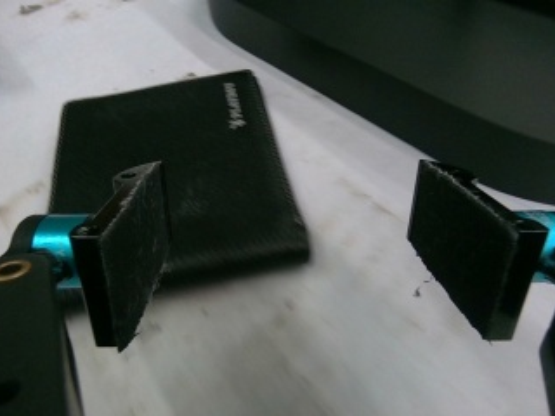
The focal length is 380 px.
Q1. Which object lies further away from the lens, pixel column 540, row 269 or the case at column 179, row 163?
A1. the case at column 179, row 163

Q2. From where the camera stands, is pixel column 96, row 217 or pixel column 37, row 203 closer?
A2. pixel column 96, row 217

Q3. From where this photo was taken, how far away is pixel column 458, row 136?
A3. 15.1 centimetres

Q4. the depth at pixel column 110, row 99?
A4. 18.6 centimetres

